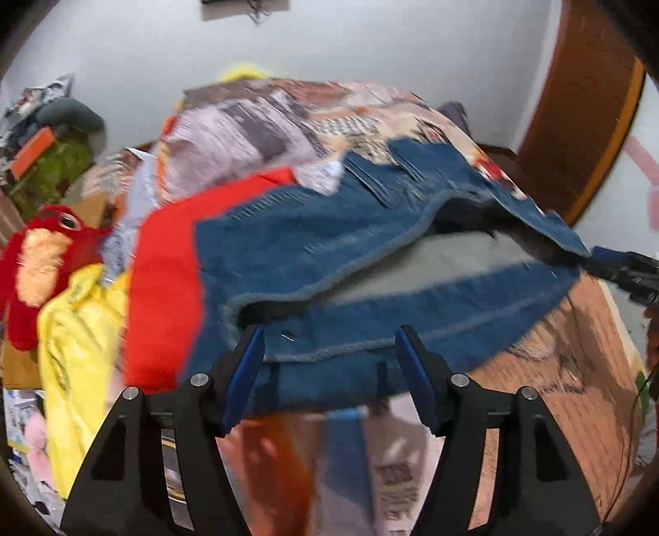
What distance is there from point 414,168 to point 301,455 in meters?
0.339

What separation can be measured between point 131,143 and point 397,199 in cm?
152.5

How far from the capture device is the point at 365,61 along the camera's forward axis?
100.0 cm

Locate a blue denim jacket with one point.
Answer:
(329, 248)

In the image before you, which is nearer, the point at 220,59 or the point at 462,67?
the point at 220,59

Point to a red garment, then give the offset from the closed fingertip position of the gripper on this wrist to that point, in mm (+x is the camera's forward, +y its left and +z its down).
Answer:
(165,280), offset (88, 167, -20)

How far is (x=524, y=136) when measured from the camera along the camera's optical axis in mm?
1433

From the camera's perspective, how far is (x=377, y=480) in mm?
140

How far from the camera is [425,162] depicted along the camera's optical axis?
0.302 metres

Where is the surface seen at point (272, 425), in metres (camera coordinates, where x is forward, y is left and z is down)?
(0.184, 0.050, 0.138)

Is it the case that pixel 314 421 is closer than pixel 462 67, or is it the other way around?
pixel 314 421

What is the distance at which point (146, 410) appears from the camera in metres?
0.055

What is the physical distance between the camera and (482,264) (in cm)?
20.4

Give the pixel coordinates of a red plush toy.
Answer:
(41,264)

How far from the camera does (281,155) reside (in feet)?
1.351

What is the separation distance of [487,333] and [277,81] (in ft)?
2.104

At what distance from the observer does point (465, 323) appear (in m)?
0.184

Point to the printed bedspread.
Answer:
(556, 370)

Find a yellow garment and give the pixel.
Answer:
[78,329]

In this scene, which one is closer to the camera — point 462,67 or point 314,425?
point 314,425

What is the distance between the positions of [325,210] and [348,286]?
93mm

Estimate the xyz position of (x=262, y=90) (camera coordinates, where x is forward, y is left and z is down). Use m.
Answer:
(0.450, 0.151, -0.390)
